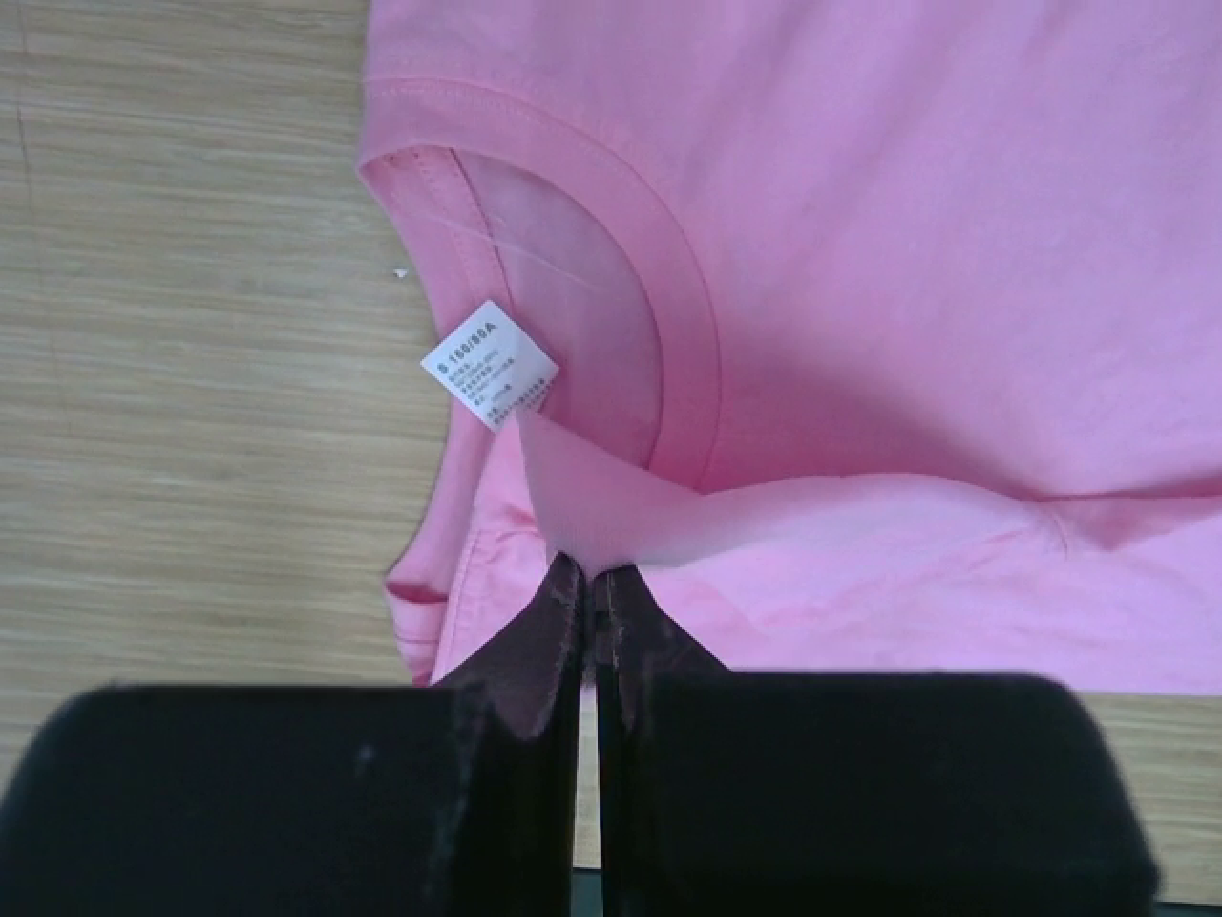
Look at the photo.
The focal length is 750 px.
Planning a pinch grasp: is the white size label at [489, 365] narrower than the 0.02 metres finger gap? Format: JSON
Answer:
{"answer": false}
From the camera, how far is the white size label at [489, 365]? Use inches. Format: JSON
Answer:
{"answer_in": 9.0}
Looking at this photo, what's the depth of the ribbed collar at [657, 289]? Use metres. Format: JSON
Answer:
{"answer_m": 0.222}
